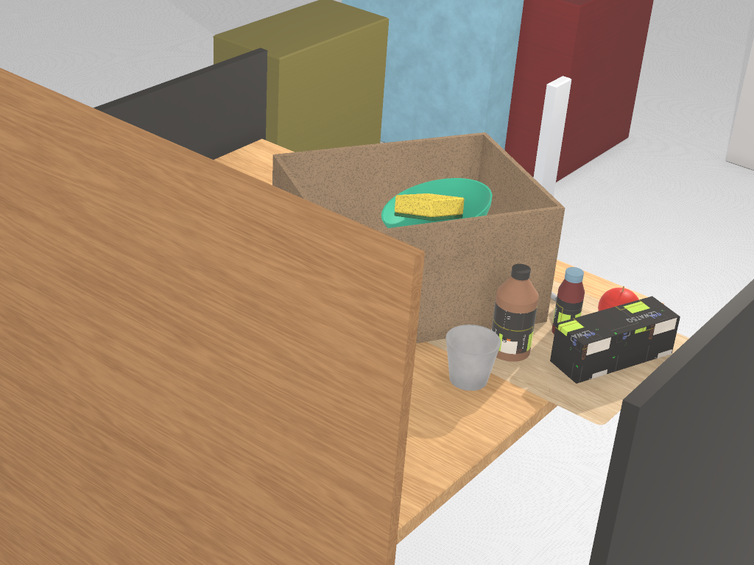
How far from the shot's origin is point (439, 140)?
2.214 metres

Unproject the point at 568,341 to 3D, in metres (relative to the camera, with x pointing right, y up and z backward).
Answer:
(0.302, -0.094, -1.971)

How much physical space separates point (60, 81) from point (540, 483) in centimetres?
273.9

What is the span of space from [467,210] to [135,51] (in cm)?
323.6

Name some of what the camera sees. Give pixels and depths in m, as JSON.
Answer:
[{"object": "sponge", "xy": [428, 207], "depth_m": 2.059}, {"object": "bottle", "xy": [515, 315], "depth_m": 1.973}]

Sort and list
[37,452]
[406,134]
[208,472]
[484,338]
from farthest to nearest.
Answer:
[406,134] → [37,452] → [484,338] → [208,472]

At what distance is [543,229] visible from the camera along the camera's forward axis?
2.021m

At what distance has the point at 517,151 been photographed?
430.9 cm

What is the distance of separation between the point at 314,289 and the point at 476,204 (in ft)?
2.252

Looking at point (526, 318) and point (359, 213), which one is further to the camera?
point (359, 213)

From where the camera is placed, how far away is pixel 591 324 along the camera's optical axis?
6.536 ft

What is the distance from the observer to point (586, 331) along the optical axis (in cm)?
197.2

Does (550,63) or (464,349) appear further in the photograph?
(550,63)

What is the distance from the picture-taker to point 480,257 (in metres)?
2.003

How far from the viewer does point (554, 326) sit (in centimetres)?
209.0

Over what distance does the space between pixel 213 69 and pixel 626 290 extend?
37.18 inches

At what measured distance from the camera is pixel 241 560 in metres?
1.862

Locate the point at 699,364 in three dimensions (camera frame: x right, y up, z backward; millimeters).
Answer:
(363, -93, -1408)
